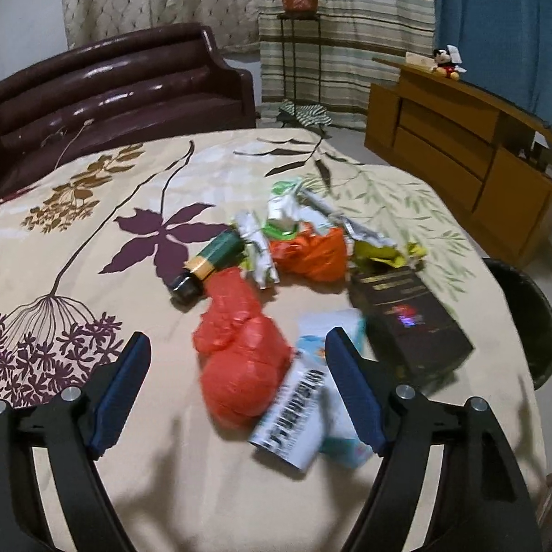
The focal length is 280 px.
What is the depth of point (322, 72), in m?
1.701
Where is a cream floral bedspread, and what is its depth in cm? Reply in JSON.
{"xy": [39, 291], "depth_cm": 22.3}
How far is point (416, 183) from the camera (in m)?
0.311
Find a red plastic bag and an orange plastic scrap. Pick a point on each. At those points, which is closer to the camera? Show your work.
Red plastic bag: pixel (246, 353), depth ≈ 13.4 cm
Orange plastic scrap: pixel (318, 258), depth ≈ 19.6 cm
Comparison: 13.4 < 19.6
Closer: red plastic bag
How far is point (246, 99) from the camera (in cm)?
165.5
